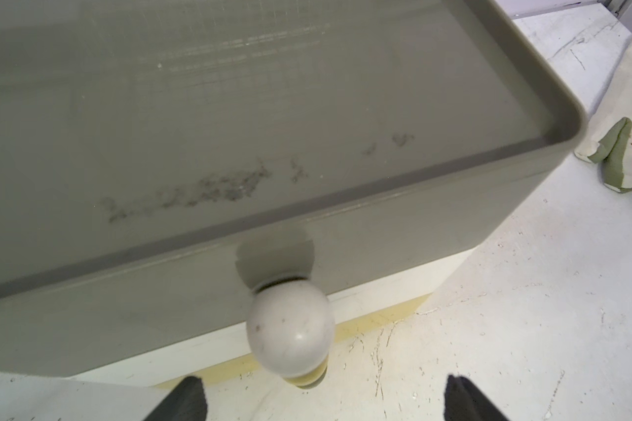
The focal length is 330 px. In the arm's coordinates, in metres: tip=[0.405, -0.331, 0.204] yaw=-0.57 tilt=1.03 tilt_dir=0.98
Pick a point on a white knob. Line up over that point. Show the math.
White knob: pixel (291, 333)
Going straight down, the gripper lands at: (323, 416)
Gap right in the image ≈ -0.011 m
Gap up in the image ≈ 0.015 m
Image right, in the arm's axes = (cos(yaw), sin(yaw)) = (cos(-0.57), sin(-0.57)) = (0.842, -0.540)
Image up, in the arm's axes = (-sin(yaw), cos(yaw)) = (0.540, 0.842)
Move = gap right × image right + gap up × image up = -0.011 × (0.842, -0.540) + 0.015 × (0.540, 0.842) = (-0.001, 0.019) m
Goal = tip + move = (0.405, -0.331) + (-0.001, 0.019) = (0.404, -0.312) m
Distance to move = √((-0.001)² + 0.019²) = 0.019 m
Lined up to begin with (within 0.02 m)? 0.019 < 0.02, so yes
